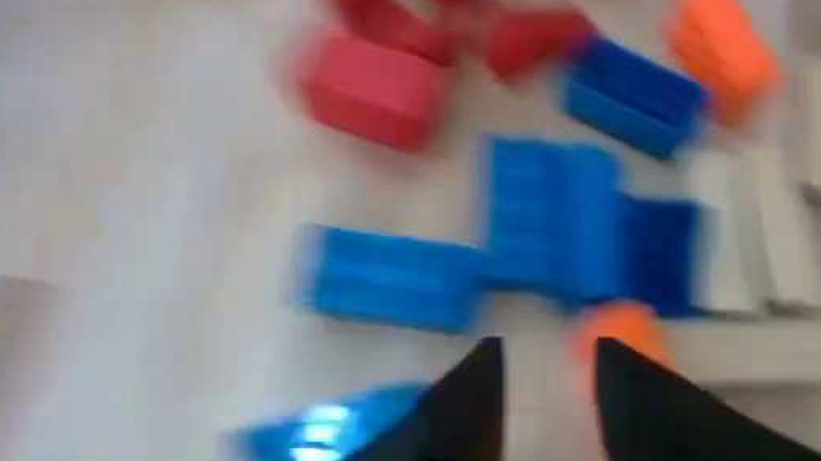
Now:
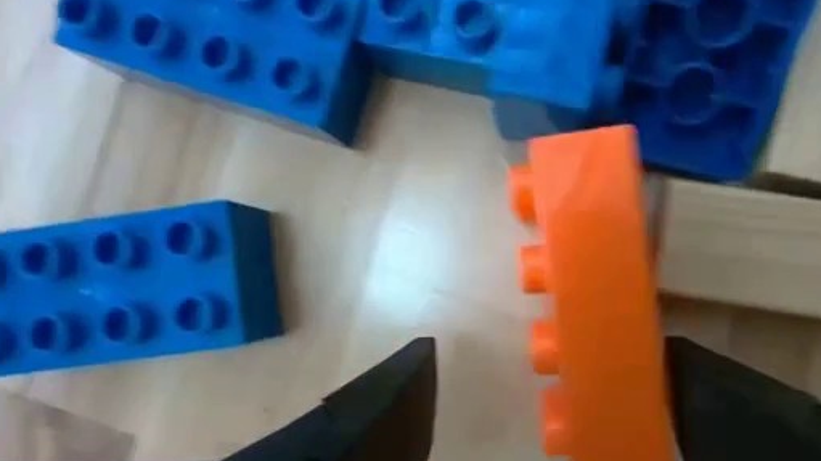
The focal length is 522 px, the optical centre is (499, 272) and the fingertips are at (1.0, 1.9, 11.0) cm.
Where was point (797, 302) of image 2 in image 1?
[739, 375]
